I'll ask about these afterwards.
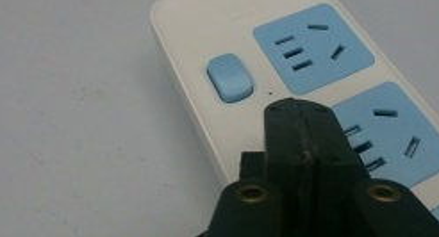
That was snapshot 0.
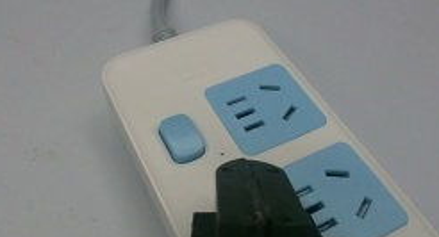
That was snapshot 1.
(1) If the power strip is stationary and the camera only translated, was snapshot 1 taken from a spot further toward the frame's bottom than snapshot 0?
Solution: No.
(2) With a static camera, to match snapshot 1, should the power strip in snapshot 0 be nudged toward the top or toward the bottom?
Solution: Toward the bottom.
